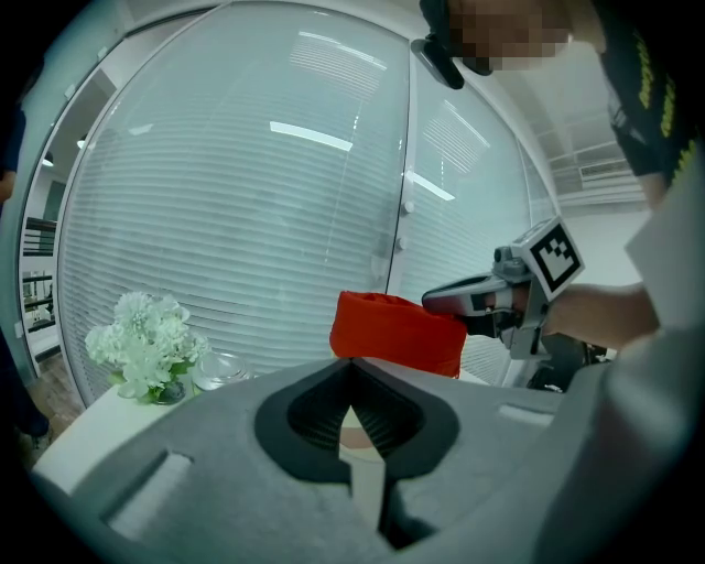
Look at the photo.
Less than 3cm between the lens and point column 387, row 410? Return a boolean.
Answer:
false
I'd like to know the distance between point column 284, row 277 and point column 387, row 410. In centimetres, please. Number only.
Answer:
32.1
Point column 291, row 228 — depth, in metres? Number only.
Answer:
0.332
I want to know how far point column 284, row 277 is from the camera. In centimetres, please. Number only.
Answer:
33.6
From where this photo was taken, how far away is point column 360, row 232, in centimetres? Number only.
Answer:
38.5
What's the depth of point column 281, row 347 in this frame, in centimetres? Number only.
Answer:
34.1
